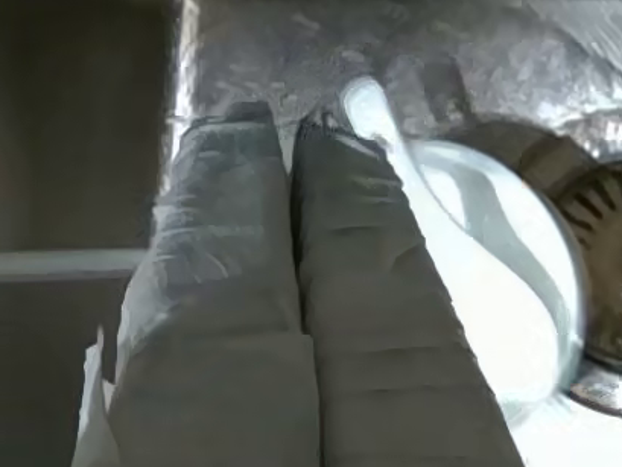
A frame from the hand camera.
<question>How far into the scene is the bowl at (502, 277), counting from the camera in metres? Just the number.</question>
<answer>0.371</answer>
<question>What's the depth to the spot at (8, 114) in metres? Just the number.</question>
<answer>0.429</answer>
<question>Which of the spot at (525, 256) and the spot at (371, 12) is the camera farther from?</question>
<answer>spot at (371, 12)</answer>
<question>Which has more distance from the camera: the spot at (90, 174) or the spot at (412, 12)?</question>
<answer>spot at (90, 174)</answer>
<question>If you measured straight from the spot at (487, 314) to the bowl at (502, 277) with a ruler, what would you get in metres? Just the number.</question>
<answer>0.018</answer>
